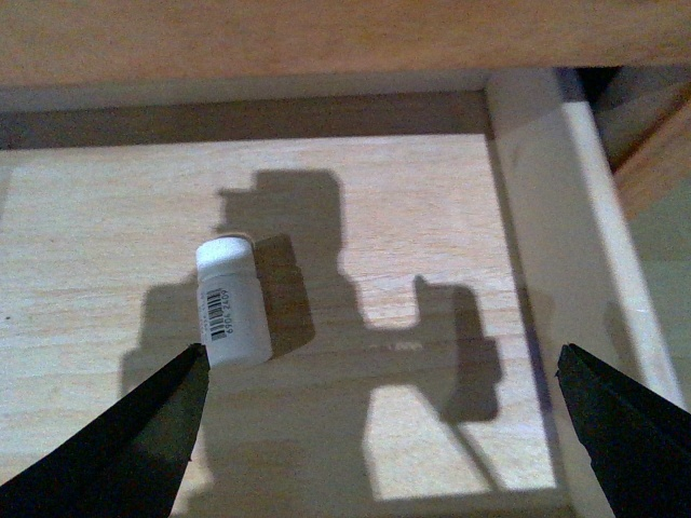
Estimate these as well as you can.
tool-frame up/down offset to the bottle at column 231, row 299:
Down: 1.5 inches
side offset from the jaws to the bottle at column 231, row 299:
Left: 2.3 inches
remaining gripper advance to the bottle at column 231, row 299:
3.1 inches
